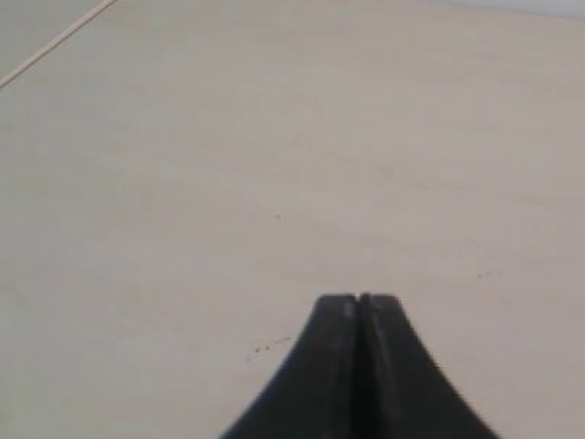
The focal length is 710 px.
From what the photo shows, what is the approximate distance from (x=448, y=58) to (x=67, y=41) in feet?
1.022

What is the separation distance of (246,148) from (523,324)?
21.3cm

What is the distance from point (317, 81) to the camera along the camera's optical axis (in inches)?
21.18

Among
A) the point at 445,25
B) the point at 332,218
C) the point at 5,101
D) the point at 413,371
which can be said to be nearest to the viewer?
the point at 413,371

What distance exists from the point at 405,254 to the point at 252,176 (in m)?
0.113

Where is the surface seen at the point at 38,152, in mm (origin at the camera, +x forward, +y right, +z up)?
(470, -161, 44)

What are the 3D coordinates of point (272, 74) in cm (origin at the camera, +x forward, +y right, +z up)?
(54.6, -1.6, 11.2)

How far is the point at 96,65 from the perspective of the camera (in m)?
0.559

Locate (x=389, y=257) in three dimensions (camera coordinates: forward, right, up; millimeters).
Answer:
(389, 53, -21)

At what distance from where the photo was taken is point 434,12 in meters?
0.633

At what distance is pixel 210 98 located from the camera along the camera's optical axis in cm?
51.9

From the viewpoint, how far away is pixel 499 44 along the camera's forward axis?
22.90 inches

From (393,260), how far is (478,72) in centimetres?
22.9

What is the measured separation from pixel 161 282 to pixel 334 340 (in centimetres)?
29.0

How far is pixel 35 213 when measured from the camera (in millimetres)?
425

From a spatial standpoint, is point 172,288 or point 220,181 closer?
point 172,288

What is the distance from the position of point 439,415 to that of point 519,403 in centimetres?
25.7

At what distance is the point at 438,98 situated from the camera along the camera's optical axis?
1.691 ft

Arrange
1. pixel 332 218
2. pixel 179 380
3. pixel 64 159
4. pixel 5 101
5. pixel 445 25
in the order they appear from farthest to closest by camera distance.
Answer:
pixel 445 25, pixel 5 101, pixel 64 159, pixel 332 218, pixel 179 380

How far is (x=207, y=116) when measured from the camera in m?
0.500

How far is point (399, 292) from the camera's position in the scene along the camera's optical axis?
0.369m

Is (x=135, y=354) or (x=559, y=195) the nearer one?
(x=135, y=354)

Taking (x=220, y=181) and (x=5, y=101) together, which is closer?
(x=220, y=181)
